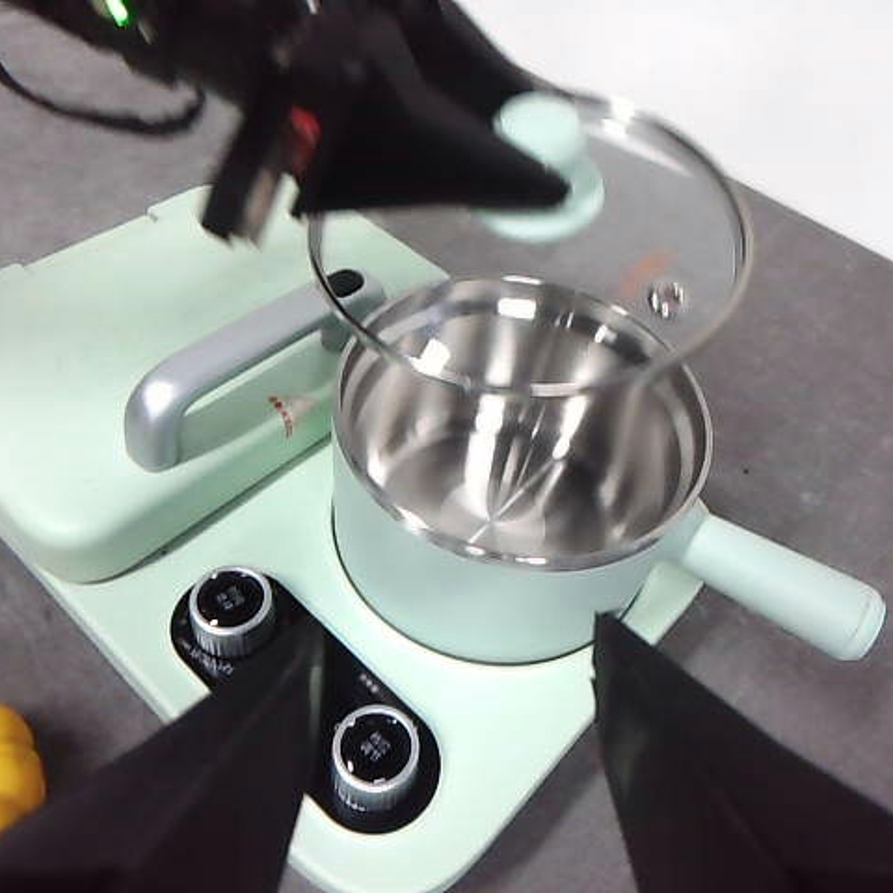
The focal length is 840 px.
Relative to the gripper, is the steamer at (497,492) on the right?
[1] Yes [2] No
[1]
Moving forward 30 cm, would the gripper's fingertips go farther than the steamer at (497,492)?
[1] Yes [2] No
[1]
